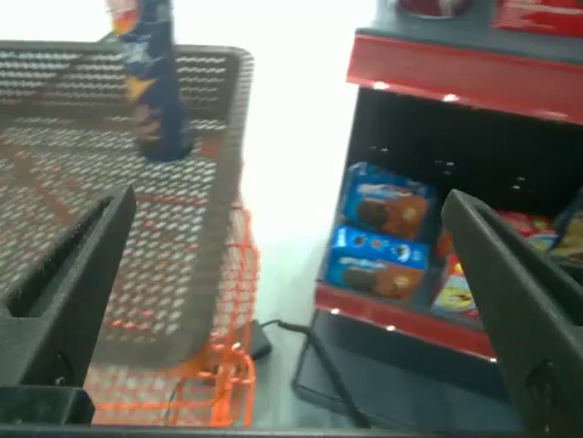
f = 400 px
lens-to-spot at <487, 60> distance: 30.2 centimetres
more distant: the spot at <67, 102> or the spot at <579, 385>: the spot at <67, 102>
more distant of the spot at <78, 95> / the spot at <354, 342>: the spot at <354, 342>
